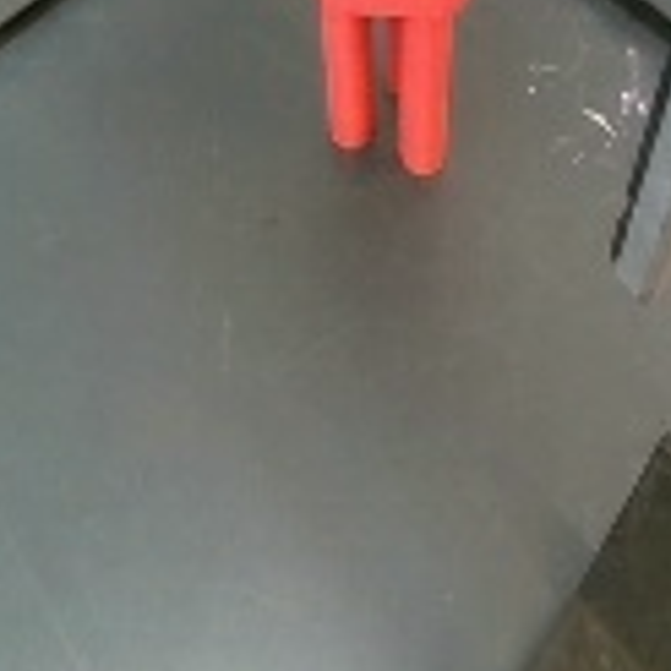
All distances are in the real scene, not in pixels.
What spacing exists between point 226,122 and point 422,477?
0.397ft

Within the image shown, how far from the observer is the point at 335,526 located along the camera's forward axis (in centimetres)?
24.5

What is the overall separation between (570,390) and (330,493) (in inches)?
2.96

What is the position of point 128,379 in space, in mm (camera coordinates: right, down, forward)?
(-63, 9, 267)

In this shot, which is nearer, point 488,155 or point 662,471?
point 662,471

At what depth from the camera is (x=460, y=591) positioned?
0.236 metres

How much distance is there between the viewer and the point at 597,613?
22.4 cm

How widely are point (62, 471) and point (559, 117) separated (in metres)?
0.184

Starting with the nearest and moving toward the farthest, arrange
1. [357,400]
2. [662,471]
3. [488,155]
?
[662,471] < [357,400] < [488,155]

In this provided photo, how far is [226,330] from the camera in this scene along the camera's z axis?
0.271m

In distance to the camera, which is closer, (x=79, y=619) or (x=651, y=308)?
(x=79, y=619)

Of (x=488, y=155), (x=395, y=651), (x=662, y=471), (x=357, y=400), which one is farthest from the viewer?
(x=488, y=155)

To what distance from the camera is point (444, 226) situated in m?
0.281

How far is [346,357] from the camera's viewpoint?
0.869ft

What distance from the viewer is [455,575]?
23.8cm

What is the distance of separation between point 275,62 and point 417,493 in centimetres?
13.5

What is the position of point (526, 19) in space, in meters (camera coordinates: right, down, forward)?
(0.073, -0.090, 0.315)

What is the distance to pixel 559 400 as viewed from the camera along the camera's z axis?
0.837ft

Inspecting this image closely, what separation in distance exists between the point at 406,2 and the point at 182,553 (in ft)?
0.426

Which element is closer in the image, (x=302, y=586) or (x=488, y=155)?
(x=302, y=586)

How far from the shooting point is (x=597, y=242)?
0.902ft

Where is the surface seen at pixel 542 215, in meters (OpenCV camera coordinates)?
(0.069, -0.030, 0.280)

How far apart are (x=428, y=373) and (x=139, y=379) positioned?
0.288 feet
